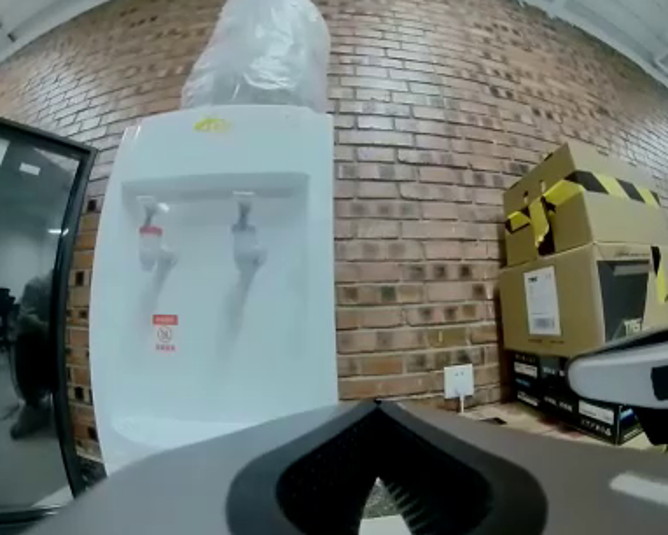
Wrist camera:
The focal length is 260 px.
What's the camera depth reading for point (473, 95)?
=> 81.5 cm
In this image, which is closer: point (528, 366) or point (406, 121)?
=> point (528, 366)
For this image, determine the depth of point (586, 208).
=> 37.6 cm
